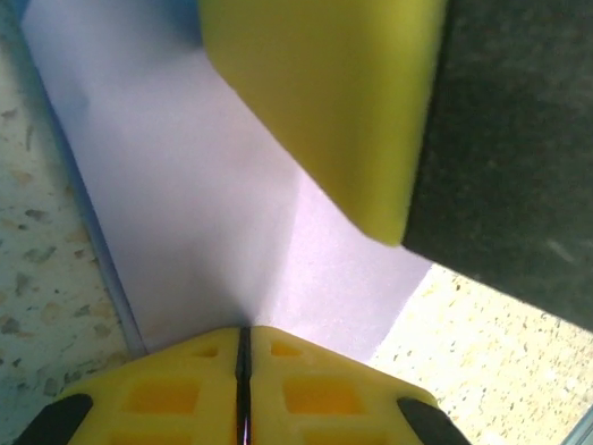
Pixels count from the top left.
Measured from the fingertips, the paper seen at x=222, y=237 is 0.026 meters away.
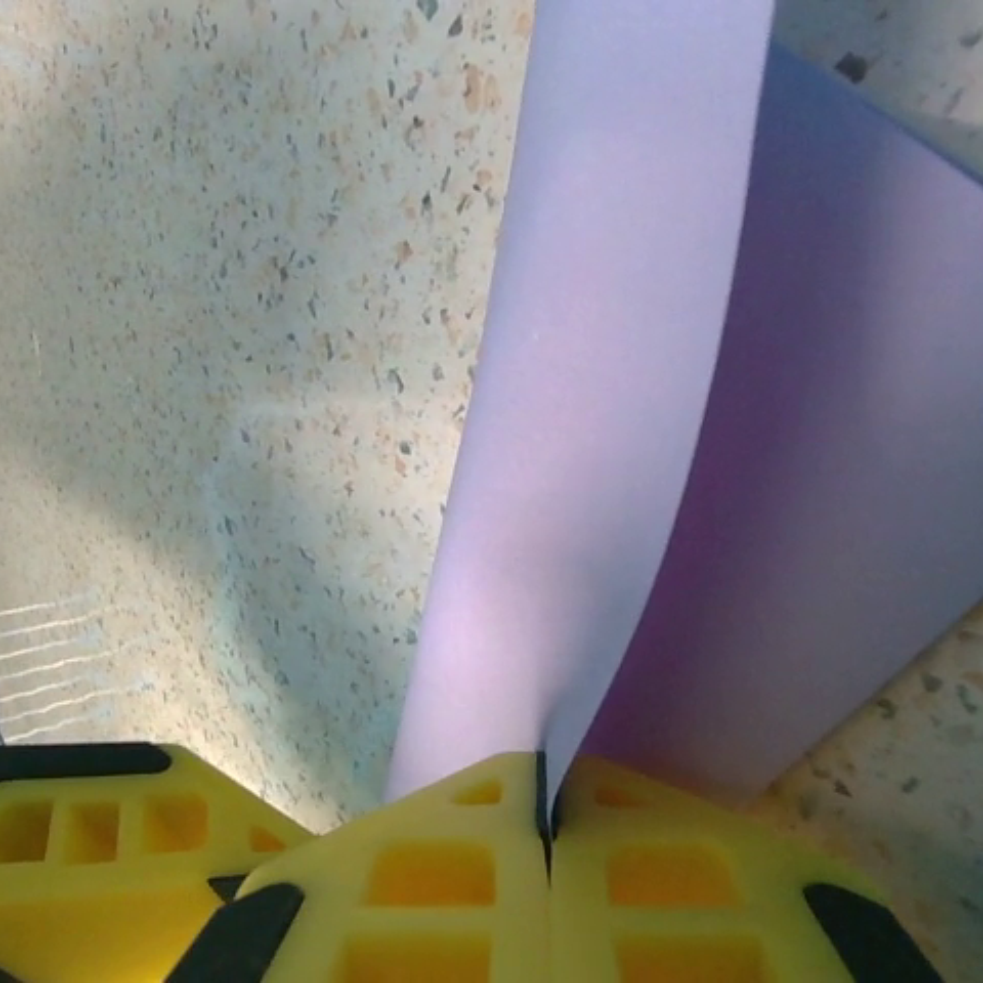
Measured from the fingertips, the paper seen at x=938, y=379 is 0.061 meters away.
